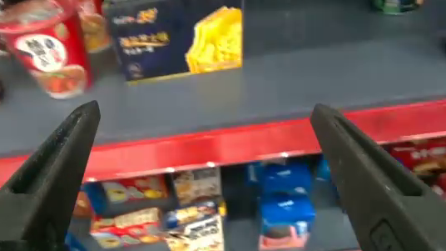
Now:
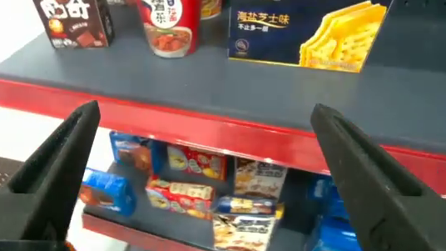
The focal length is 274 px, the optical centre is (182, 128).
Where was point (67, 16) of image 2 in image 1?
out of view
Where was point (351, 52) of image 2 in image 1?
[228, 51]
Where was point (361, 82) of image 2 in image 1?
[247, 74]
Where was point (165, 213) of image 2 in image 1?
[120, 250]
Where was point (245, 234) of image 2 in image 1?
[200, 240]
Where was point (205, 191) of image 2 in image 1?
[151, 214]
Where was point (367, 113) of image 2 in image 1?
[255, 99]
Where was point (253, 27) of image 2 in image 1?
[138, 49]
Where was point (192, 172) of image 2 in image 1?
[135, 199]
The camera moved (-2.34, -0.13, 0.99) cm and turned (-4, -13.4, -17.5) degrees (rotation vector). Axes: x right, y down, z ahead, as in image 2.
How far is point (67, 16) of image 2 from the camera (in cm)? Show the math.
Same point in image 1: out of view, so can't triangulate
Depth by eye: about 36.0 cm
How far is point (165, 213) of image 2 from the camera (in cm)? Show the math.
Same point in image 1: (120, 250)
Lens distortion: small
Without the rotation = (120, 250) rotated by (4, 13.4, 17.5) degrees = (156, 211)
Parallax in x = 156 - 165 = -9 px, too small to triangulate
Depth by eye: about 63.3 cm
